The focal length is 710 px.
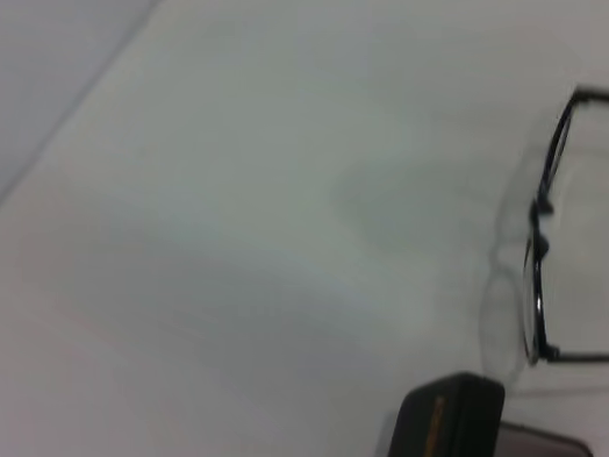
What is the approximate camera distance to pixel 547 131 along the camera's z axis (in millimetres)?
392

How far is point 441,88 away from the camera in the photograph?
1.390 ft

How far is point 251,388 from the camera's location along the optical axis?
346 mm

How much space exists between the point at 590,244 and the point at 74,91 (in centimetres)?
32.7

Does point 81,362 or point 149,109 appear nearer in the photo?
point 81,362

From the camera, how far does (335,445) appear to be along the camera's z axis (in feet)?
1.064

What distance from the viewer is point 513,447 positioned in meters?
0.305

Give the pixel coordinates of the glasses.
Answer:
[547, 240]

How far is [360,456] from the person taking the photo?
31.6 cm

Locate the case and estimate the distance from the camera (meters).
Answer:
(451, 436), 0.252 meters

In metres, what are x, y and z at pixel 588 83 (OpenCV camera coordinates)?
(0.161, -0.083, 0.406)

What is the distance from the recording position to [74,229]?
41.6cm

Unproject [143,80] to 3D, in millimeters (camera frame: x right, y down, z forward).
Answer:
(-108, -99, 473)

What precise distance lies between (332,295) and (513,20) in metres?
0.220

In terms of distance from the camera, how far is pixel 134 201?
41.8 cm

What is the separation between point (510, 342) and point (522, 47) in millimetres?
193

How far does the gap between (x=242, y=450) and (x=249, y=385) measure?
3.1 cm

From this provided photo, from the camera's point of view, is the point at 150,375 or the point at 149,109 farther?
the point at 149,109
